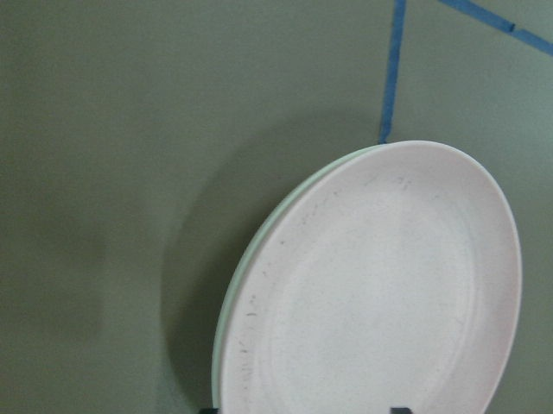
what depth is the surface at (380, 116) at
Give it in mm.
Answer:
Around 256 mm
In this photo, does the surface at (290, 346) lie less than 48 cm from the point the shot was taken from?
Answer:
Yes
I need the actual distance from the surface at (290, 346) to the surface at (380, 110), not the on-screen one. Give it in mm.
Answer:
Around 154 mm
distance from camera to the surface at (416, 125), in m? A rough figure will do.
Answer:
Around 0.27 m
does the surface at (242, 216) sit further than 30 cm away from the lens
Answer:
No
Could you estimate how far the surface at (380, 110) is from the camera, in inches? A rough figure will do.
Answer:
Around 10 in
